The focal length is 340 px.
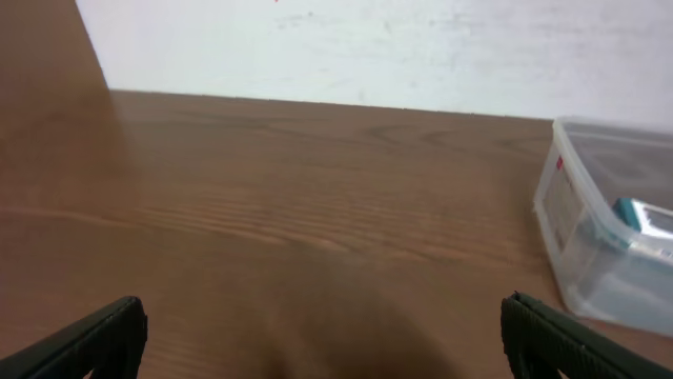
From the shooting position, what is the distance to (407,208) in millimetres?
380

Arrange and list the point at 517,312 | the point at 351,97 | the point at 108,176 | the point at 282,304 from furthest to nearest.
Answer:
the point at 351,97, the point at 108,176, the point at 282,304, the point at 517,312

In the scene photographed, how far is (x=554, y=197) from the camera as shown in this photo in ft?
1.062

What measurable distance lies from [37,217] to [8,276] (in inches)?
3.32

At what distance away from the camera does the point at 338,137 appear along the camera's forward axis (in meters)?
0.513

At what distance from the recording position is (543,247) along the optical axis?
0.335 metres

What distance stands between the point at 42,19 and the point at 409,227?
0.638m

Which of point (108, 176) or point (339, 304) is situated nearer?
point (339, 304)

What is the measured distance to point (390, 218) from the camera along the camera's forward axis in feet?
1.209

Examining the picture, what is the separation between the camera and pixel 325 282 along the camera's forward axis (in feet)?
0.979

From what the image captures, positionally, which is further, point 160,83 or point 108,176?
point 160,83

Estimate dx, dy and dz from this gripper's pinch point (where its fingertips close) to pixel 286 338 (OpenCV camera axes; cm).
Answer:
(-3.9, 7.8, 16.1)

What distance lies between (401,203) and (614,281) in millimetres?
200

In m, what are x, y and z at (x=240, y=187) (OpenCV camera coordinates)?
(-0.118, -0.003, 0.409)

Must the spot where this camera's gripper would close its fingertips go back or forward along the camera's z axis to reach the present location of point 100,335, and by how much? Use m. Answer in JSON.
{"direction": "back", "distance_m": 0.022}

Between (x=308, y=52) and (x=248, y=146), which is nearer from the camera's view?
(x=248, y=146)

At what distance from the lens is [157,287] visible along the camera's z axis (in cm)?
29.1

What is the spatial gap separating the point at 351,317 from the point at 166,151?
0.359 meters

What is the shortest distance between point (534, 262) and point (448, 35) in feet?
1.196

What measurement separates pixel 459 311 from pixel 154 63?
64.1 cm

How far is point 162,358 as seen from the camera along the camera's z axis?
0.793 ft

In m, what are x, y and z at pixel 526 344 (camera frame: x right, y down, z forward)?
(0.041, 0.034, 0.075)

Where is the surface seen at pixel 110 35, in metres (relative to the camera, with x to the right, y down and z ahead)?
(-0.402, -0.273, 0.595)

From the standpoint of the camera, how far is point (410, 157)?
0.471 meters

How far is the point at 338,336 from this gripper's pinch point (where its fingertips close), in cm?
18.0

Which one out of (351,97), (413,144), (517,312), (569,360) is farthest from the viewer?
(351,97)

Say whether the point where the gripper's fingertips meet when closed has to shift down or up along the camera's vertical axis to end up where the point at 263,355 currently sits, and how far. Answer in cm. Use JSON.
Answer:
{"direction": "down", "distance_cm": 8.5}
